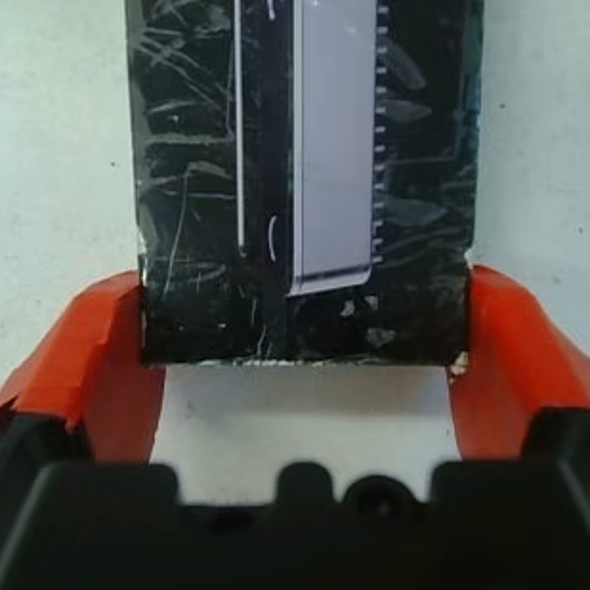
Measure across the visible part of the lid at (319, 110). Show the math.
Real size ≈ 5.8 cm
Opposite edges: (132, 110), (478, 110)
Apparent size = 478 − 132 = 346 px
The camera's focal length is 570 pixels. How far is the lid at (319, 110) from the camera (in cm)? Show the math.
Distance from the camera = focal length × real size ÷ apparent size = 570 × 5.8 ÷ 346 = 9.6 cm
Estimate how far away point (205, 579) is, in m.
0.049
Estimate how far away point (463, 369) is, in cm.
10.5
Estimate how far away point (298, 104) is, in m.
0.096
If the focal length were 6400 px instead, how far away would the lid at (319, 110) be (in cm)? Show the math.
Distance from the camera = focal length × real size ÷ apparent size = 6400 × 5.8 ÷ 346 = 107.3 cm
